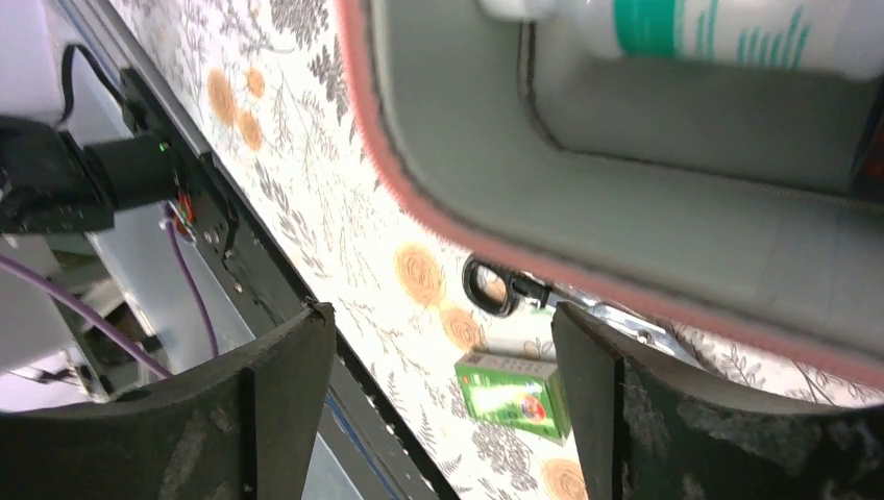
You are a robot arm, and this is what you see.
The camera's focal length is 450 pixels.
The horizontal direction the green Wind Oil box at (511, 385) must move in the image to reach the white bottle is right.
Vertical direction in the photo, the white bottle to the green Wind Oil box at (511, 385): down.
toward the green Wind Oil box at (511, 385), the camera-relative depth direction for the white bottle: farther
